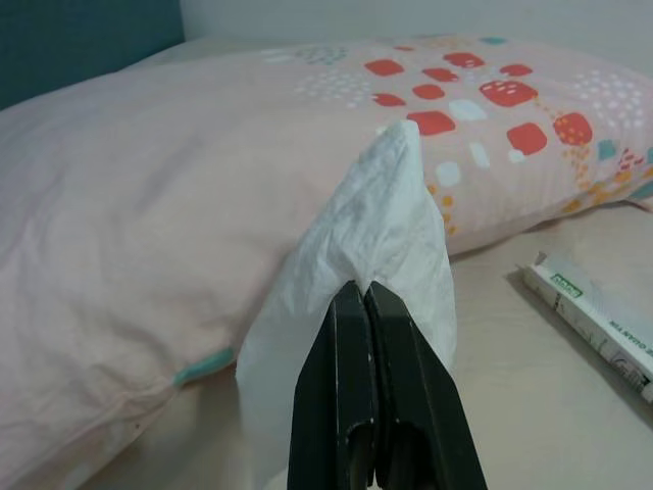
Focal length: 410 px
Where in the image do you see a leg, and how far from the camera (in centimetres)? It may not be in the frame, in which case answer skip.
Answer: skip
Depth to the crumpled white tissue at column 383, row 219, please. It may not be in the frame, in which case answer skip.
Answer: 11.7cm.
